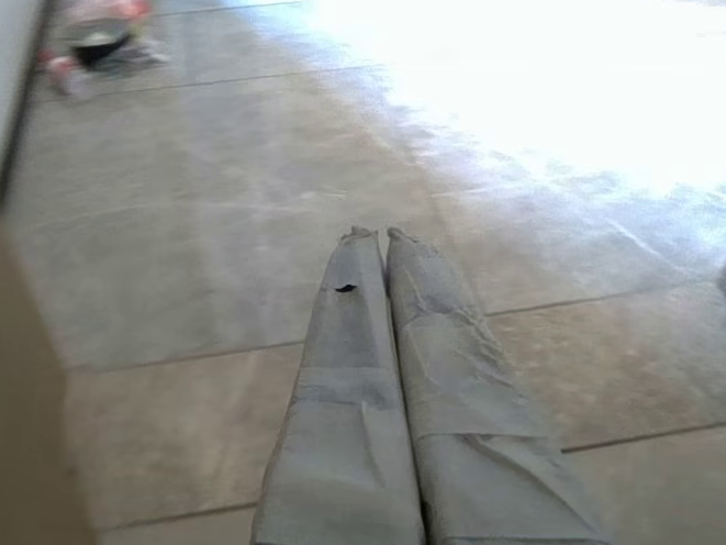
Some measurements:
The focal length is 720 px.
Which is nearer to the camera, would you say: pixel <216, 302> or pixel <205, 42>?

Pixel <216, 302>.

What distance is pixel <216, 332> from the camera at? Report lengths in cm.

104 cm.

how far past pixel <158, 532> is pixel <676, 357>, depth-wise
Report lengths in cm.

22 cm.

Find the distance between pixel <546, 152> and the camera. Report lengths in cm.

142 cm.

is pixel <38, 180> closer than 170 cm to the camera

Yes.

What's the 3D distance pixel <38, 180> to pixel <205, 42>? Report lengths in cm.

64 cm.

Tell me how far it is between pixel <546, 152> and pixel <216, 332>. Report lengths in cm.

75 cm.

